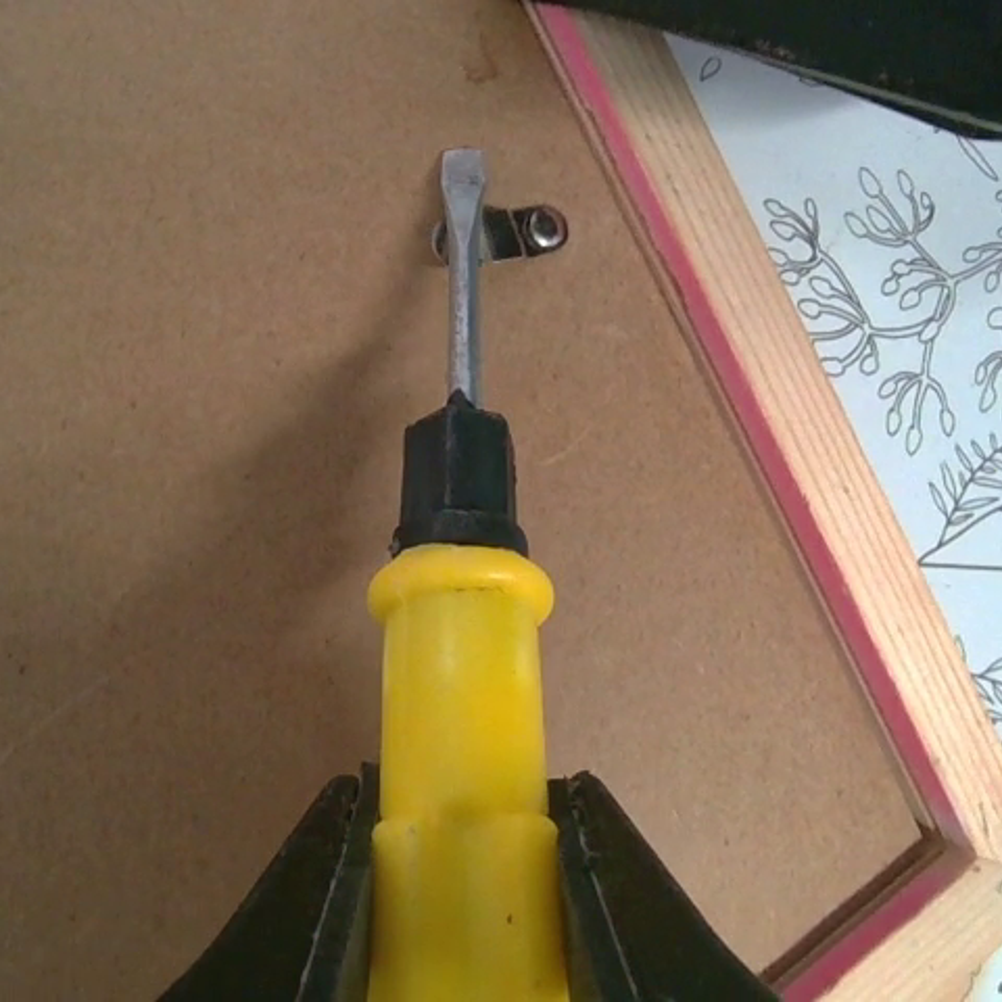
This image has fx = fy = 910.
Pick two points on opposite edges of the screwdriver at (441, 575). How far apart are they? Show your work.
Real size ≈ 1.7 cm
Endpoints: (376, 575), (545, 575)
Apparent size = 545 − 376 = 169 px
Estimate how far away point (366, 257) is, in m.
0.13
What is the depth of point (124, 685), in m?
0.12
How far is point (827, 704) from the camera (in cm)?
14.6
